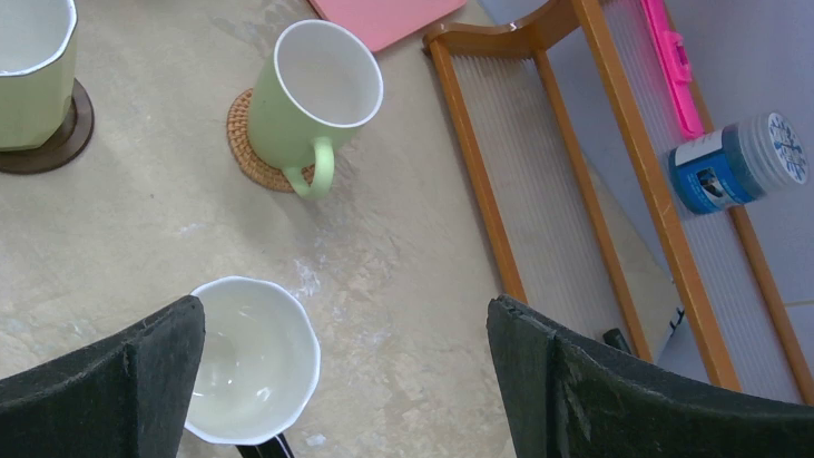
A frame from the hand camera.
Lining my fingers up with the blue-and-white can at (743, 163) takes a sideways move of 29.8 centimetres right.
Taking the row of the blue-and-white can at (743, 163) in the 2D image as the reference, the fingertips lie below it.
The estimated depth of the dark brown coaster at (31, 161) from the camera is 32.1 centimetres.
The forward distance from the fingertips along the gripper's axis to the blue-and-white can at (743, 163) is 19.8 centimetres.
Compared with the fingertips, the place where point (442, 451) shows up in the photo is lower.
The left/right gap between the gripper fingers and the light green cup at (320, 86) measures 2.2 centimetres left.
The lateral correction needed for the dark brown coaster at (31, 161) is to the left.
